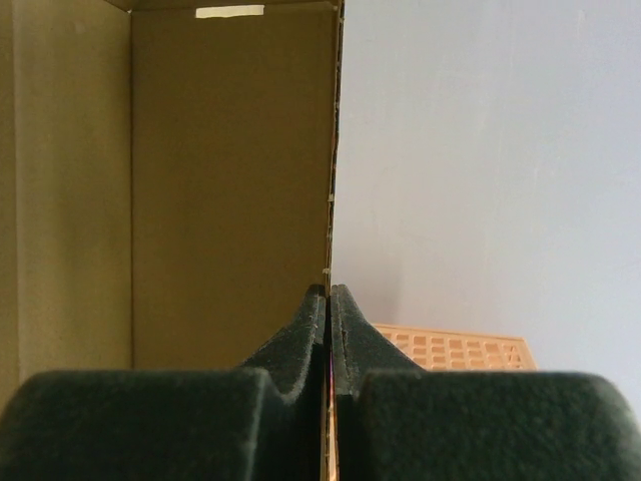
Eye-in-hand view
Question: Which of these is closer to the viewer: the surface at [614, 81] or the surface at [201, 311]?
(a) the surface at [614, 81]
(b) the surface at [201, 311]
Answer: (b)

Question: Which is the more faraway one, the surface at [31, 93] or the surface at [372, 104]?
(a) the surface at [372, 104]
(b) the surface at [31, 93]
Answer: (a)

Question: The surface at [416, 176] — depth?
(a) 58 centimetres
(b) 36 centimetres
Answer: (a)

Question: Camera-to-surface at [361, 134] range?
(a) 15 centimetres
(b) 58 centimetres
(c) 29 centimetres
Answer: (b)

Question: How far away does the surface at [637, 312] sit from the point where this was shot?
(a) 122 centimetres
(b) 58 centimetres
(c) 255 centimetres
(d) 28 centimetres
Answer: (b)

